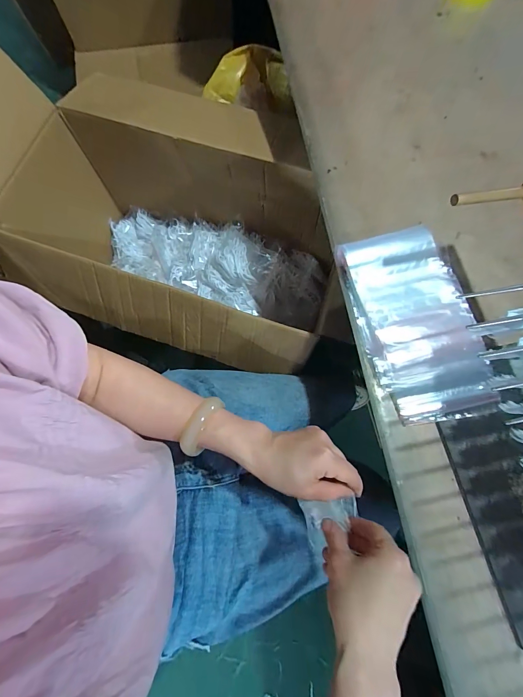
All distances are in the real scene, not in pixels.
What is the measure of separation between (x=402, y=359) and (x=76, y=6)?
1439 millimetres

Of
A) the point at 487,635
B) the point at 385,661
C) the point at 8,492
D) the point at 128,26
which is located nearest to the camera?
the point at 8,492

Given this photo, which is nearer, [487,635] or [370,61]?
[487,635]

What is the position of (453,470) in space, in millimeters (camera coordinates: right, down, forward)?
(222, 141, 370)

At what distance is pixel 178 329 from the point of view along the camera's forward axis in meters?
0.590

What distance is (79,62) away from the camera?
43.43 inches

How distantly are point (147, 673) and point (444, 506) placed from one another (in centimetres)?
32.3

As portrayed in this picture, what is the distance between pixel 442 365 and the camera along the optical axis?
1.271ft

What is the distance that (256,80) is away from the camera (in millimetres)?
715

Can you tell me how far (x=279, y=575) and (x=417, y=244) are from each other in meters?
0.481

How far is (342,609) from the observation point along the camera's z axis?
0.254 m

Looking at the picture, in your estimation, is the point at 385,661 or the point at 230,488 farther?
the point at 230,488

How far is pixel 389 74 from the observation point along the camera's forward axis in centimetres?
52.3

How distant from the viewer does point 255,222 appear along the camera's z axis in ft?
2.592

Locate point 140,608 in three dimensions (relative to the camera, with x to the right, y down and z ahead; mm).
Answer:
(-103, 222, 274)

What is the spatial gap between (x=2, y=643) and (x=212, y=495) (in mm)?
276

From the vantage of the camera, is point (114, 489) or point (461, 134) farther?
point (461, 134)

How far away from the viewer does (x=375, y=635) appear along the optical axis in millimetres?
239

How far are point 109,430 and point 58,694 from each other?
6.93 inches

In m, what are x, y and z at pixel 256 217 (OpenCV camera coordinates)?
(-0.012, -0.316, 0.774)

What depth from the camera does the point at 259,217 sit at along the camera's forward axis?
769 mm

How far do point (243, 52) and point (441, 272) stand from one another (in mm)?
683

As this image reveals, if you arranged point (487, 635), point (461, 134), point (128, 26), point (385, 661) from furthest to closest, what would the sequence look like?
point (128, 26)
point (461, 134)
point (487, 635)
point (385, 661)
